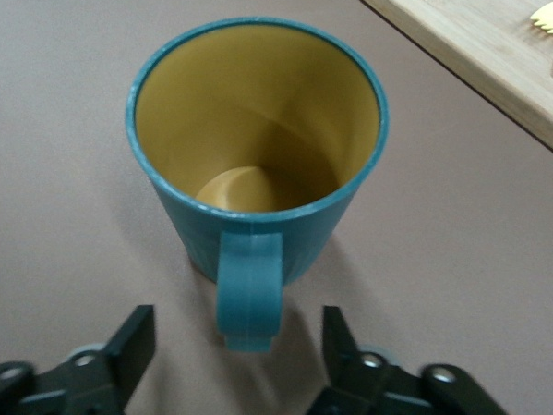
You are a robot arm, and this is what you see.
Measured along the approach axis, the fingertips are short of the cup by 0.5 inches.
To be in line with the cup, the fingertips should slide 0.4 inches right.
From the hand camera's perspective, the cup is offset from the gripper centerline by 3.9 inches up.
